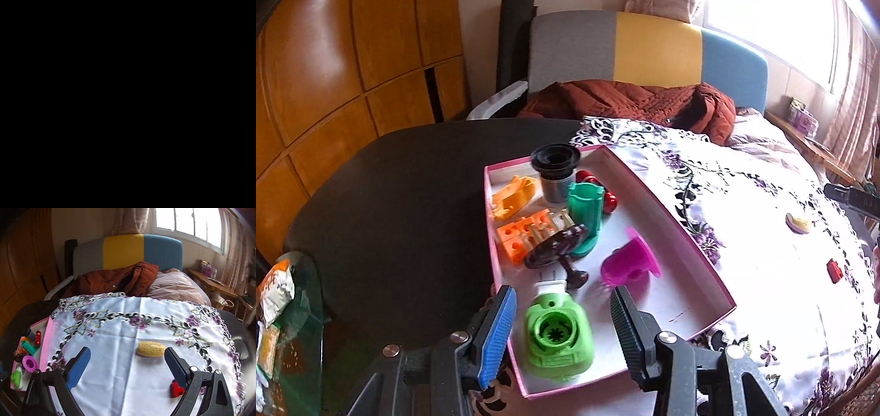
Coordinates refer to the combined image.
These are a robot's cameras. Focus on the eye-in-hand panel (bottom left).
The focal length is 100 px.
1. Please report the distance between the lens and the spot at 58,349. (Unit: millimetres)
approximately 243 millimetres
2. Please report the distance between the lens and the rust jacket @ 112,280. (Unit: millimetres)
approximately 640 millimetres
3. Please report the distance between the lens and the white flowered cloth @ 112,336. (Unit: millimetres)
approximately 280 millimetres
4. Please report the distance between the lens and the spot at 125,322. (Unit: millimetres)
approximately 321 millimetres
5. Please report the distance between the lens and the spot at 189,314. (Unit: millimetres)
approximately 340 millimetres
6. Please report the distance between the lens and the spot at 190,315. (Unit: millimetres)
approximately 334 millimetres
